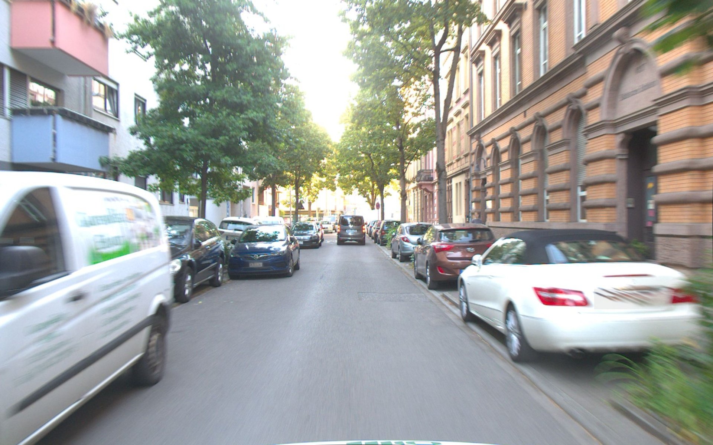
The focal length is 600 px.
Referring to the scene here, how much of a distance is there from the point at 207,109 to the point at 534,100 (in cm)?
1143

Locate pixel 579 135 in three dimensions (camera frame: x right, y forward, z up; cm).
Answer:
(649, 1790, 237)

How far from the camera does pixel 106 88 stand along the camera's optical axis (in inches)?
817

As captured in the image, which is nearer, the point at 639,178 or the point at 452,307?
the point at 452,307

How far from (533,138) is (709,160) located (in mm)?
10831

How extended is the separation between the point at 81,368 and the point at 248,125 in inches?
512

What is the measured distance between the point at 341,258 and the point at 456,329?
16905mm

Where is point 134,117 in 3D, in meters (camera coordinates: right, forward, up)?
(-8.75, 22.99, 3.71)

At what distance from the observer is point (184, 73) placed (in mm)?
18360

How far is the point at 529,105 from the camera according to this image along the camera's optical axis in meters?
22.0

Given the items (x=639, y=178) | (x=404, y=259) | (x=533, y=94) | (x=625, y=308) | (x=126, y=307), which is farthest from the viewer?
(x=404, y=259)

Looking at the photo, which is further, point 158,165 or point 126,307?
point 158,165

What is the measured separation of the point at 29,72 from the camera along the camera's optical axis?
15.6 metres

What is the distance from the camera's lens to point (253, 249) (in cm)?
1660

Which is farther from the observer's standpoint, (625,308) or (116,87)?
(116,87)

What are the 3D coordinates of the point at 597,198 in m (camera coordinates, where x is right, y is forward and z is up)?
(6.05, 15.44, 0.50)

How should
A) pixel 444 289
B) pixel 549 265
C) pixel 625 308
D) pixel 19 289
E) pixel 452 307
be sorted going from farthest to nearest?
1. pixel 444 289
2. pixel 452 307
3. pixel 549 265
4. pixel 625 308
5. pixel 19 289

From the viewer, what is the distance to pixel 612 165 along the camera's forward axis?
14962 mm

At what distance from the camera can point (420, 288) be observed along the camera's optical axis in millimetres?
13947

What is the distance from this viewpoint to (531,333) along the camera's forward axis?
6.24 metres

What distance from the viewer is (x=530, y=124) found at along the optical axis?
2210 centimetres

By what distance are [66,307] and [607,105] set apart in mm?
14117

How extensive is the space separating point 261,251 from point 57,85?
7.47m
